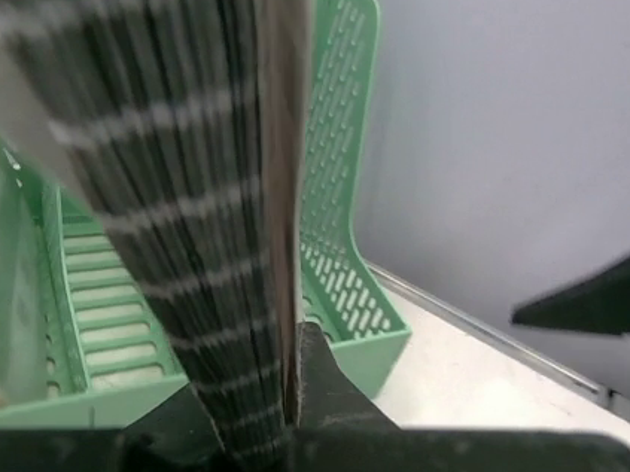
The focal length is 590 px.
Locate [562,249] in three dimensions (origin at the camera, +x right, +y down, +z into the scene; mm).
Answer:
(253, 14, 600)

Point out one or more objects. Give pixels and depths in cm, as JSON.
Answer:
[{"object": "rack", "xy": [340, 204], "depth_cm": 53.1}]

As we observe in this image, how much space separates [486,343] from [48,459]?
0.618 meters

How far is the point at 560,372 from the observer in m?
0.613

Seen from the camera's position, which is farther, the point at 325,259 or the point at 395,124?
the point at 395,124

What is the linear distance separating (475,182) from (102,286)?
381 mm

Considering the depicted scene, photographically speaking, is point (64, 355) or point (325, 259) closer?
point (64, 355)

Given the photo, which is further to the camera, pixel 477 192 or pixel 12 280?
pixel 477 192

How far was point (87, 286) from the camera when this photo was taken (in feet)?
1.679

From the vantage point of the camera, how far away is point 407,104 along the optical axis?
604 millimetres

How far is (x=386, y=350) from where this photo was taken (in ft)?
1.517

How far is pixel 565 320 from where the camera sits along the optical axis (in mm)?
298

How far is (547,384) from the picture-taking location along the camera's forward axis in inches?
22.95

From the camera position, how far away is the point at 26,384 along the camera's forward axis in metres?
0.371

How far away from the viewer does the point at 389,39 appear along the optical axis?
1.907 ft

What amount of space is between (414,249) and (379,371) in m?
0.228

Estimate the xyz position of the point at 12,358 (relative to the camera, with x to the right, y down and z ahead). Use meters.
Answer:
(-0.193, 0.078, 0.365)

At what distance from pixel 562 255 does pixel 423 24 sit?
0.270 meters
